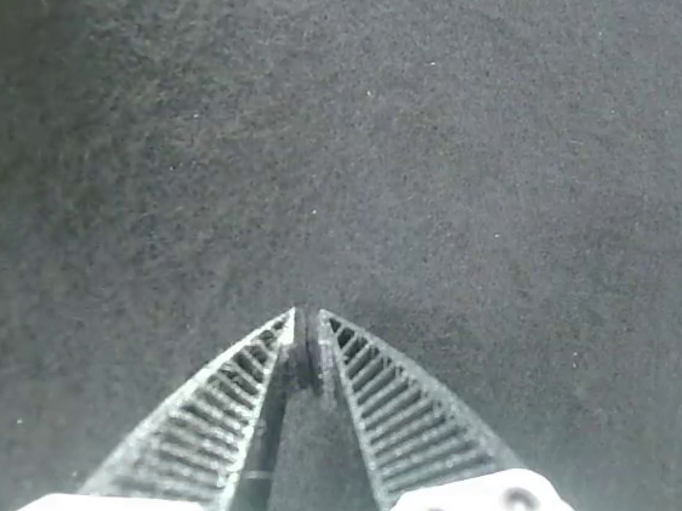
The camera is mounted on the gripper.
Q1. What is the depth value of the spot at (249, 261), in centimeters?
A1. Its depth is about 15.5 centimeters.

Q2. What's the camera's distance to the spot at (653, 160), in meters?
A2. About 0.182 meters.

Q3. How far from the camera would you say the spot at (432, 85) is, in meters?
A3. Close to 0.174 meters.

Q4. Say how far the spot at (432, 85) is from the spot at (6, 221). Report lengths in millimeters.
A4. roughly 128 millimeters

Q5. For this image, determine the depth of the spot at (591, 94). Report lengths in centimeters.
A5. 18.3 centimeters.

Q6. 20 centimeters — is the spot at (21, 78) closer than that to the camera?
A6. Yes

